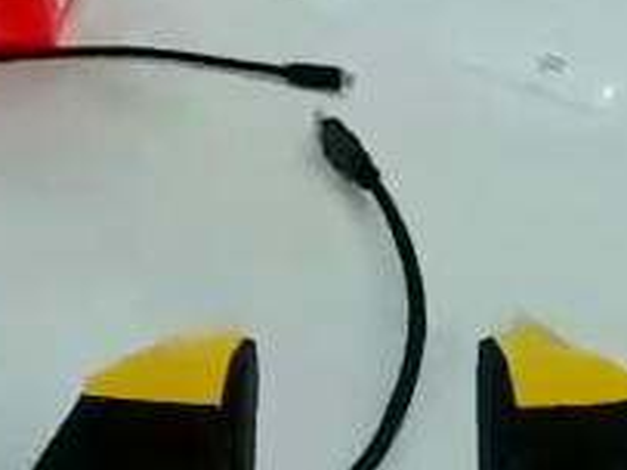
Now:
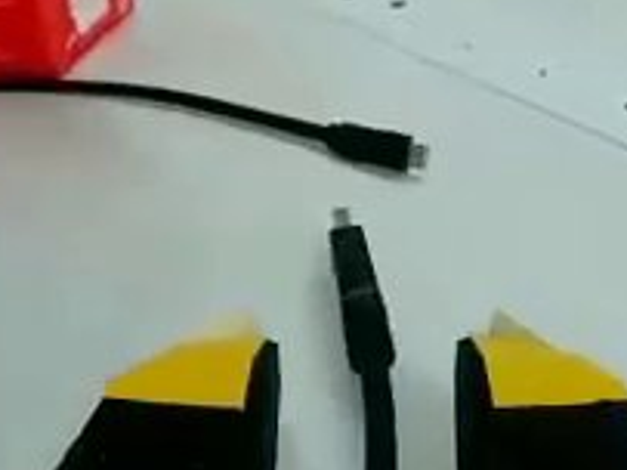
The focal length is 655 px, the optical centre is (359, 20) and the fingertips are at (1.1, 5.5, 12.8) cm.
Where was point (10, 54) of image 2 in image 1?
[11, 31]
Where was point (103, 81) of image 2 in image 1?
[85, 46]
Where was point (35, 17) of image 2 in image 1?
[37, 0]
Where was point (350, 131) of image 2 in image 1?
[300, 68]
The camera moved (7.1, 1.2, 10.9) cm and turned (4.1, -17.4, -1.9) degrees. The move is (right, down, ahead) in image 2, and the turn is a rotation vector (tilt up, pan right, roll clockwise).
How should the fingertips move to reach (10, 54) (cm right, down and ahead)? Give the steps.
Match in image 1: (11, 31)
Lens distortion: large, but it has little effect on this depth
With the camera's turn undone = (11, 31) rotated by (-4.1, 17.4, 1.9) degrees = (235, 68)
Shift in x = 235 - 10 = 225 px
Pixels from centre = 235 - 359 = -124 px
Depth = (focal length · move right - pixels from centre · move ahead) / shift = (655 · 7.1 - (-124) · 10.9) / 225 = (4650.5 - (-1351.6)) / 225 = 6002.1 / 225 = 26.7 cm
Right of the camera ≈ -15.8 cm
Down from the camera ≈ 1.5 cm
Offset = (right, down, depth) - fingertips = (-15.8, 1.5, 26.7) - (1.1, 5.5, 12.8) = (-16.9, -4.0, 13.9) cm
Would the fingertips close on that exact spot? no
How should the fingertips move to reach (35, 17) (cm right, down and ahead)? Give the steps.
Match in image 1: (37, 0)
Lens distortion: large, but it has little effect on this depth
With the camera's turn undone = (37, 0) rotated by (-4.1, 17.4, 1.9) degrees = (258, 40)
Shift in x = 258 - 35 = 223 px
Pixels from centre = 258 - 359 = -101 px
Depth = (focal length · move right - pixels from centre · move ahead) / shift = (655 · 7.1 - (-101) · 10.9) / 223 = (4650.5 - (-1100.9)) / 223 = 5751.4 / 223 = 25.8 cm
Right of the camera ≈ -14.0 cm
Down from the camera ≈ -0.1 cm
Offset = (right, down, depth) - fingertips = (-14.0, -0.1, 25.8) - (1.1, 5.5, 12.8) = (-15.1, -5.6, 13.0) cm
Would the fingertips close on that exact spot? no
